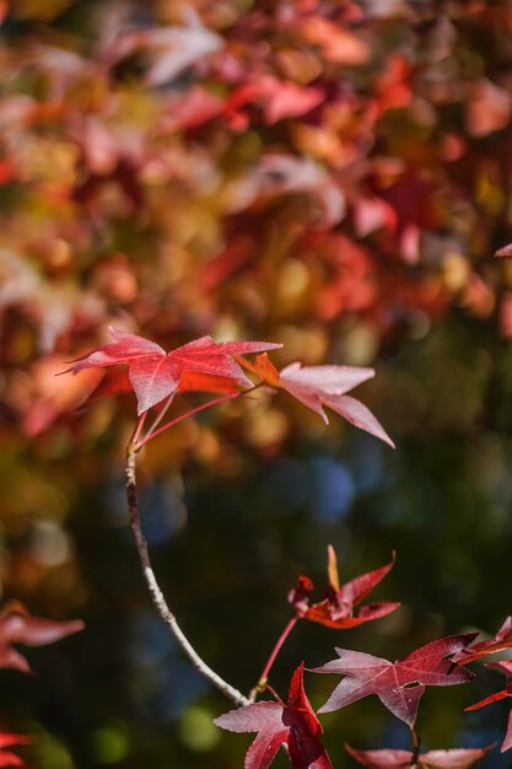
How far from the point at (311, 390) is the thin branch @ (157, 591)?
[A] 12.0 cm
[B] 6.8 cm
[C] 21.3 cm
A
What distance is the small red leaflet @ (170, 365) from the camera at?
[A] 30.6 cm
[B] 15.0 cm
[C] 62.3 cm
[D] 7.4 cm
C
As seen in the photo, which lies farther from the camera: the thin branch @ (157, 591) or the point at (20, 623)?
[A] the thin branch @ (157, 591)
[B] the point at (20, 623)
B
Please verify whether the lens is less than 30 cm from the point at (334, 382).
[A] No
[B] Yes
A
